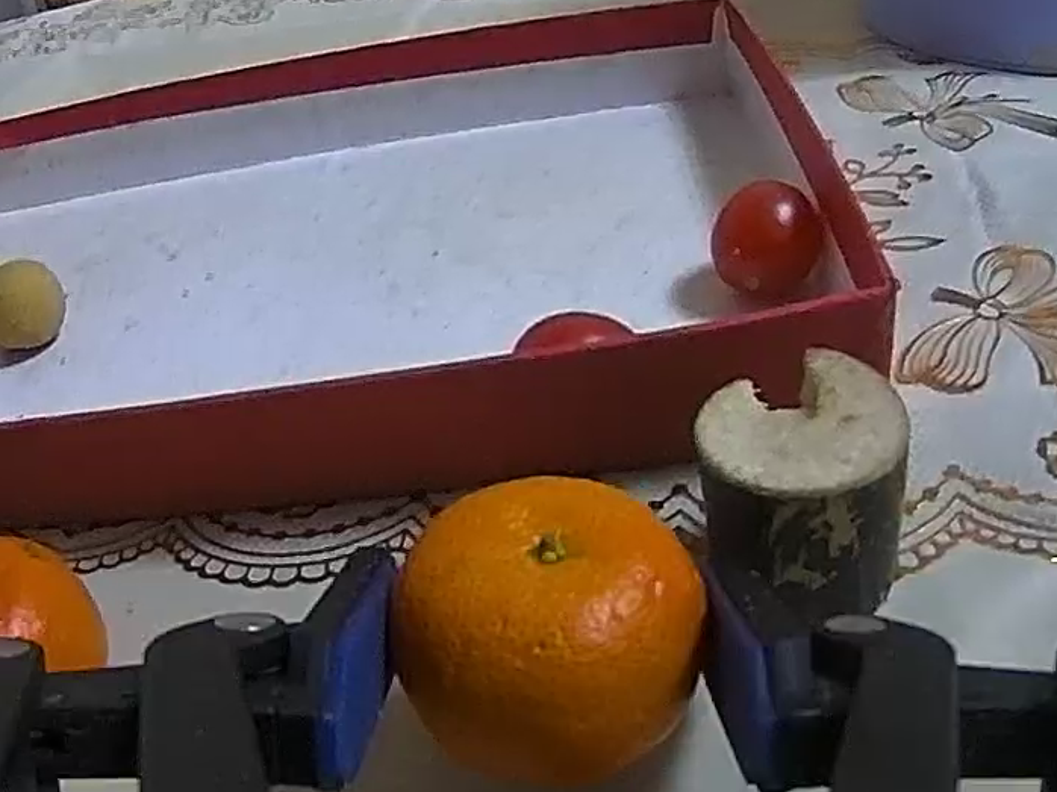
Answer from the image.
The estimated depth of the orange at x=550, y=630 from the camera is 11.7 centimetres.
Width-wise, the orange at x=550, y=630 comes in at 3.5 centimetres.
